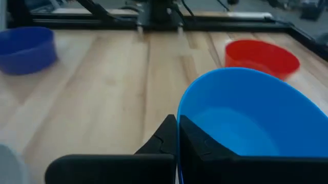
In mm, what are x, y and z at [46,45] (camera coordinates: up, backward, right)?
(87, -298, -208)

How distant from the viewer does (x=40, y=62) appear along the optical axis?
0.989ft

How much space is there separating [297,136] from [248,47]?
0.810 feet

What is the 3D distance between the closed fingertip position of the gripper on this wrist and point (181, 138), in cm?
2.7

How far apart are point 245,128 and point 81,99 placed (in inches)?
9.03

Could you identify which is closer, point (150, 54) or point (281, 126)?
point (281, 126)

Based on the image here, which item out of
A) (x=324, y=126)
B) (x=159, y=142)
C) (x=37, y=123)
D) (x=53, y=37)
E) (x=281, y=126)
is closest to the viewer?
(x=159, y=142)

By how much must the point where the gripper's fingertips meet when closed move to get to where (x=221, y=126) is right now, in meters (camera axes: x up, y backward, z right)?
(-0.009, -0.028, 0.038)

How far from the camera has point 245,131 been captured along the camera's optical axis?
0.449 ft

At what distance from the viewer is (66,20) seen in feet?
1.495

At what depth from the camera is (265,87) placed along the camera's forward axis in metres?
0.134

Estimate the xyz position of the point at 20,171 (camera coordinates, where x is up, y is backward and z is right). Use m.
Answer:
(-0.056, -0.118, -0.101)

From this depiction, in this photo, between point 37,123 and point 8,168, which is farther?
point 37,123

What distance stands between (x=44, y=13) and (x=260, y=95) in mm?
593

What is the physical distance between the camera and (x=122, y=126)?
22.2 cm

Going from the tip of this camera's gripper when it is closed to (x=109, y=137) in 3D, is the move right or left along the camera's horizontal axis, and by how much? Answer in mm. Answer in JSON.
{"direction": "left", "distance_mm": 78}

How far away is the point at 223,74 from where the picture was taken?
13.2 cm

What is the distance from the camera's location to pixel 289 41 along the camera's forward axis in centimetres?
43.1

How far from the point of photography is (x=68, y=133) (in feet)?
0.699

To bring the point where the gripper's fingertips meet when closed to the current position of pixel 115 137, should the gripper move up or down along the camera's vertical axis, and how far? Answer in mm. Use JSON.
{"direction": "down", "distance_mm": 37}

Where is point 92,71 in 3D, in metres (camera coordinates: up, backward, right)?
(0.042, -0.313, -0.131)

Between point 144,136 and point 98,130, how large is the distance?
2.44 inches

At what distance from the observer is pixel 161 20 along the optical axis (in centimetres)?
44.1

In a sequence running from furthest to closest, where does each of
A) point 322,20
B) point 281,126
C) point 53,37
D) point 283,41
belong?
point 322,20 > point 283,41 > point 53,37 > point 281,126

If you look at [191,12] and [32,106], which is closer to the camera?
[32,106]

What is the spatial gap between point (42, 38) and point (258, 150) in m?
0.421

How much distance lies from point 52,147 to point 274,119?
23.6 cm
